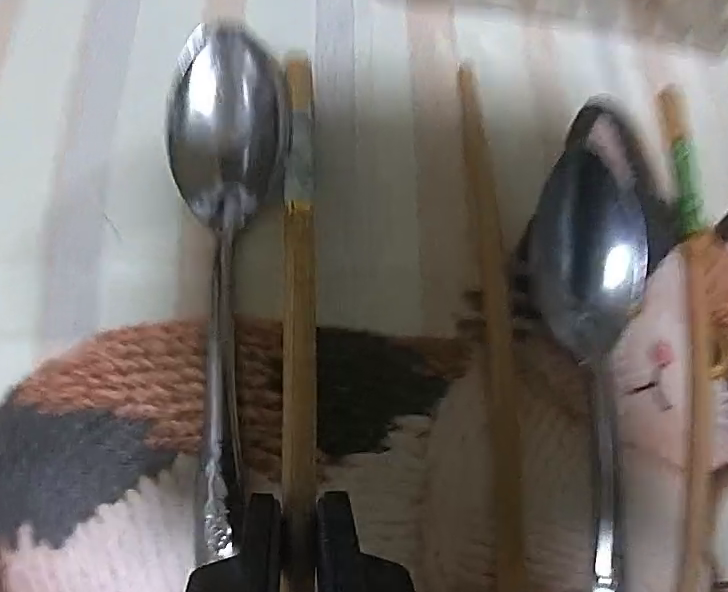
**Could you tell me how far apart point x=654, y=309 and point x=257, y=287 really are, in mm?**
124 mm

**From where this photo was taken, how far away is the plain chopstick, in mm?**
173 mm

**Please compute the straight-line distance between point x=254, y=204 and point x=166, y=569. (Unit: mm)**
101 mm

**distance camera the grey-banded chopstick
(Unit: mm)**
141 mm

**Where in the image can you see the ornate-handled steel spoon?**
x=226, y=232

